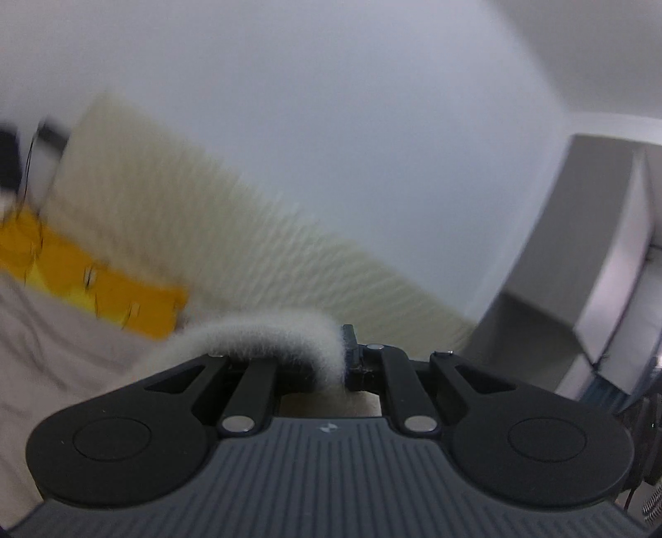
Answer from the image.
(1) Under 80 centimeters from the camera, the surface at <358, 78>?
Solution: No.
(2) I want to know how far the surface at <406, 265> is from the camera. Tell me briefly.
Solution: Depth: 129.9 centimeters.
(3) Is the surface at <307, 249> farther from the camera than the surface at <368, 240>?
Solution: No.
(4) camera-to-surface at <425, 198> minus camera-to-surface at <134, 227>? Tell me briefly.
Solution: 43.1 centimeters more distance.
(5) I'd like to know the distance between the surface at <368, 240> and the surface at <358, 78>. Tell me briefly.
Solution: About 62.9 centimeters apart.
(6) Please tell me the depth of the surface at <161, 128> as seen from the camera. Tell me briefly.
Solution: Close to 84.3 centimeters.
